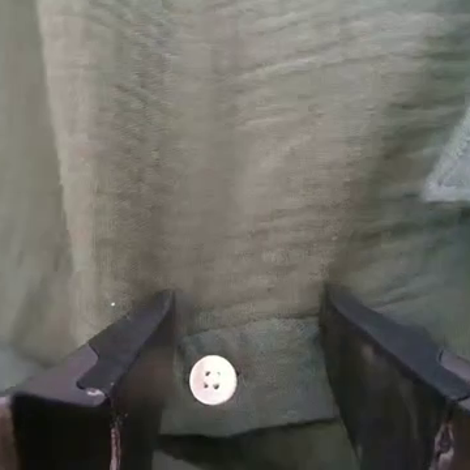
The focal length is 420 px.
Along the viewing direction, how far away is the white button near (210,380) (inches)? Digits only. 3.9
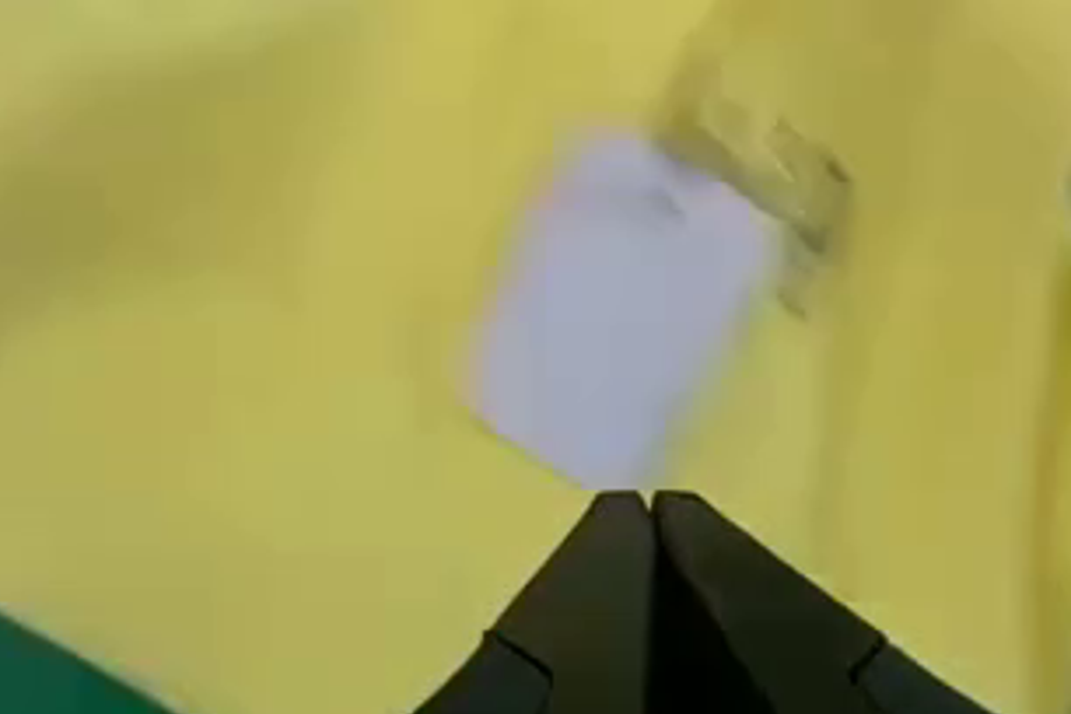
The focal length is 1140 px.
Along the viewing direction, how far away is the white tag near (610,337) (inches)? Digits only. 6.6
